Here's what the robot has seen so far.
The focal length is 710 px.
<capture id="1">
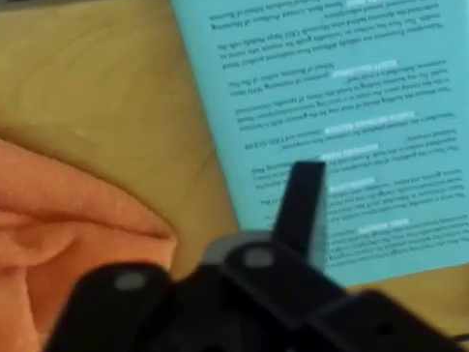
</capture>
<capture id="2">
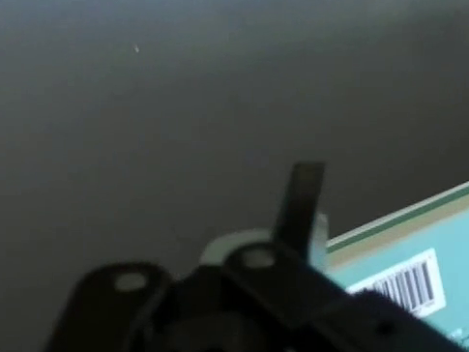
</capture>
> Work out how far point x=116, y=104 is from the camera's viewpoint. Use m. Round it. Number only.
0.50
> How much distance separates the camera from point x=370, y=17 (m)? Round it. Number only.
0.52
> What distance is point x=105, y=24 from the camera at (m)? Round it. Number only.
0.48
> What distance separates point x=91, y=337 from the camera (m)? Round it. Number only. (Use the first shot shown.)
0.10
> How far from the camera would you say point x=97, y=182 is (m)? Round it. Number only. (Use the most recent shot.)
0.51
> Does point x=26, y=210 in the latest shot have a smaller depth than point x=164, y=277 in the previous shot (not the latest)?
No
